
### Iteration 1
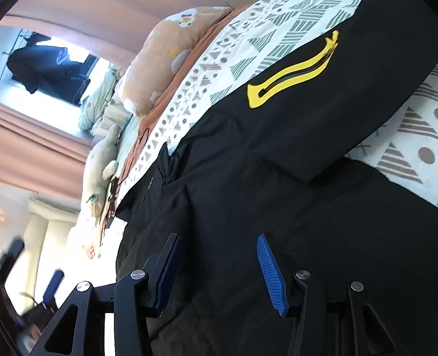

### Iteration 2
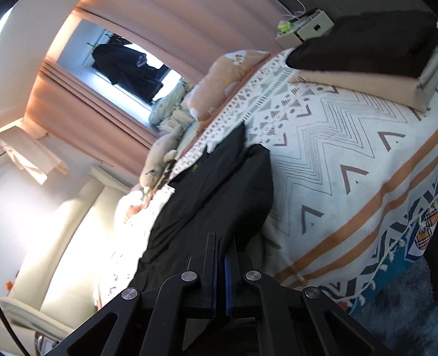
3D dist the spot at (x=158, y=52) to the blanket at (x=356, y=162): 1845 millimetres
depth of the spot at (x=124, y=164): 1961 millimetres
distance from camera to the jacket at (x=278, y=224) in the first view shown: 175 millimetres
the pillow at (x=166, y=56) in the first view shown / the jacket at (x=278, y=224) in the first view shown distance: 814 millimetres
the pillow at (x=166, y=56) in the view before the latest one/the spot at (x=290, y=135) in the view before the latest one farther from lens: the pillow at (x=166, y=56) in the view before the latest one
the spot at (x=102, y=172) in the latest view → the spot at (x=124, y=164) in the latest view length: 313 millimetres
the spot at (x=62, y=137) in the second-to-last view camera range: 1083 millimetres
